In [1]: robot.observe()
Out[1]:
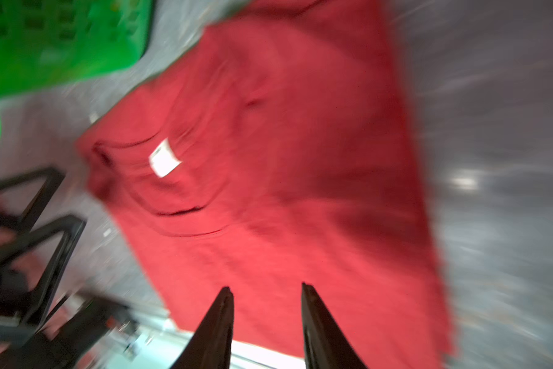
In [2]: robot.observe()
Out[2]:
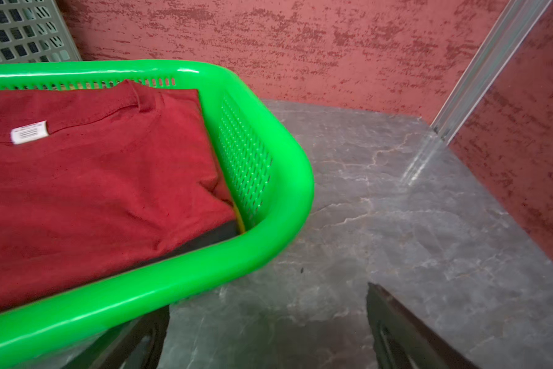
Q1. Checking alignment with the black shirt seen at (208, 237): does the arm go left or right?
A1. Left, no doubt.

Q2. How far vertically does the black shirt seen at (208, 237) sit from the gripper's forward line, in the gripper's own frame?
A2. Just 0.3 centimeters up.

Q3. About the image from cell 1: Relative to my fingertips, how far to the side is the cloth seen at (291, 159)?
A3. That's 1.5 centimeters to the right.

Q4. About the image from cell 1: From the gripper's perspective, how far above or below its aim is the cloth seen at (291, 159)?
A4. Offset is 4.4 centimeters up.

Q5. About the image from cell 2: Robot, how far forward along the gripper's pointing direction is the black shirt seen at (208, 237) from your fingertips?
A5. The black shirt seen at (208, 237): 3.6 centimeters.

